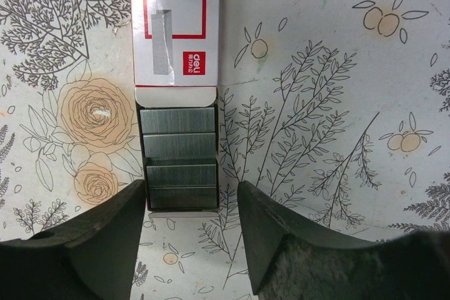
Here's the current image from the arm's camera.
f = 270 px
the white-and-red box seen at x=175, y=24 camera distance: 11.5 cm.
